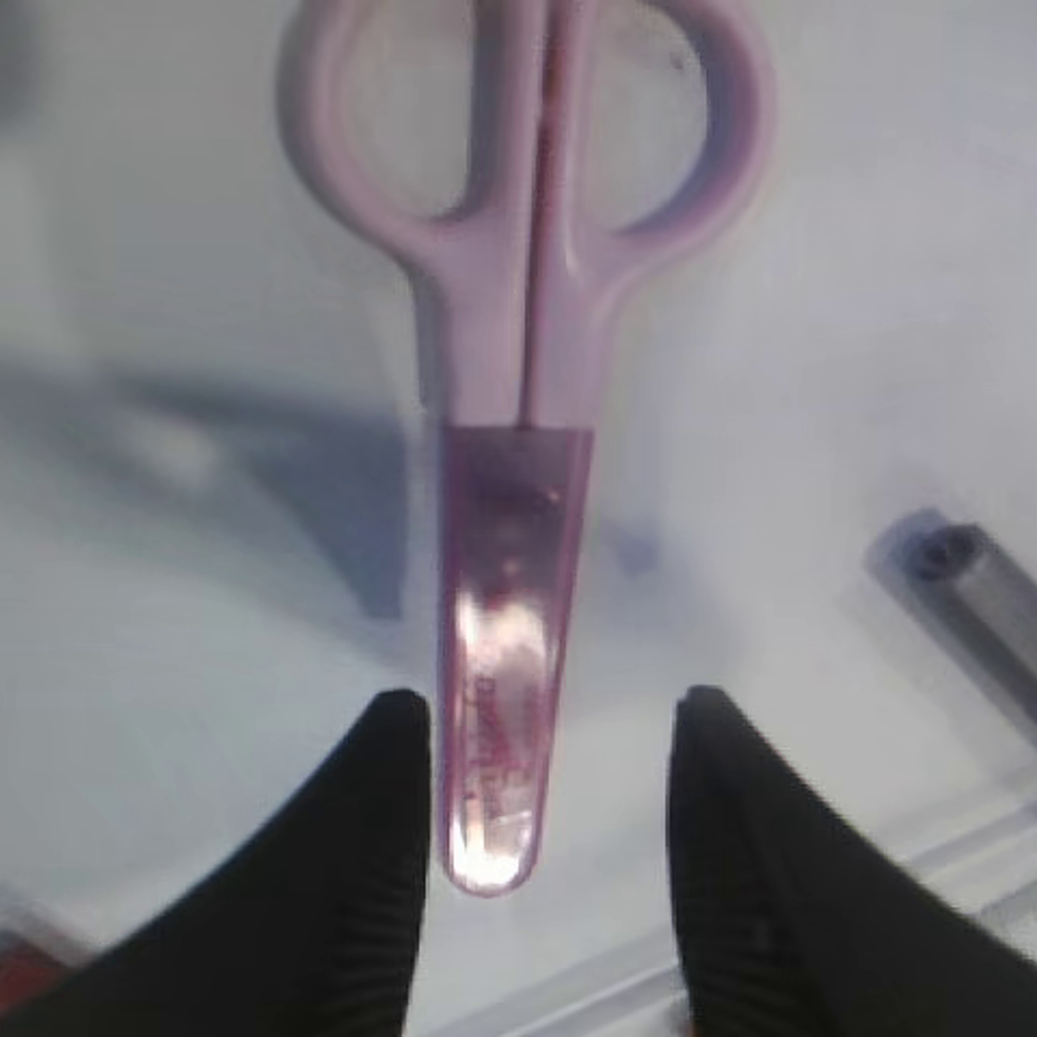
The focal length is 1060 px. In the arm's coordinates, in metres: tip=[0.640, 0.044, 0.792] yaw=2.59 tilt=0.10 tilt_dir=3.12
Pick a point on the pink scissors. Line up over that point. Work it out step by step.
Pink scissors: pixel (528, 279)
Going straight down, the gripper lands at: (537, 672)
Gap right in the image ≈ -0.001 m
Gap up in the image ≈ 0.051 m
Image right, in the arm's axes = (cos(yaw), sin(yaw)) = (cos(2.59), sin(2.59)) = (-0.852, 0.524)
Image up, in the arm's axes = (-sin(yaw), cos(yaw)) = (-0.524, -0.852)
Move = gap right * image right + gap up * image up = -0.001 * (-0.852, 0.524) + 0.051 * (-0.524, -0.852) = (-0.026, -0.044) m
New position = tip + move = (0.640, 0.044) + (-0.026, -0.044) = (0.614, 0.000) m
Distance to move = sqrt((-0.026)^2 + (-0.044)^2) = 0.051 m
Already lined up (within 0.02 m)? 0.051 >= 0.02, so no
